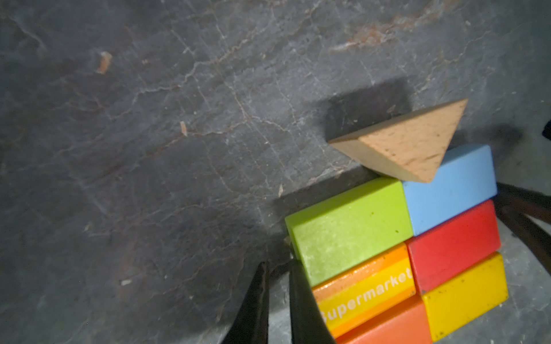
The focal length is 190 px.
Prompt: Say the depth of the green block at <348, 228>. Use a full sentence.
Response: The green block at <348, 228> is at a depth of 9.3 centimetres.

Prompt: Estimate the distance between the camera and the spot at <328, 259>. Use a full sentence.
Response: The estimated depth of the spot at <328, 259> from the camera is 9.1 centimetres.

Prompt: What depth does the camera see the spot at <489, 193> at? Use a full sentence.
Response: The distance between the lens and the spot at <489, 193> is 11.2 centimetres.

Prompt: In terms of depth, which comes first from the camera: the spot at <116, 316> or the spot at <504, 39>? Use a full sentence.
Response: In the depth comparison of the spot at <116, 316> and the spot at <504, 39>, the closer one is the spot at <116, 316>.

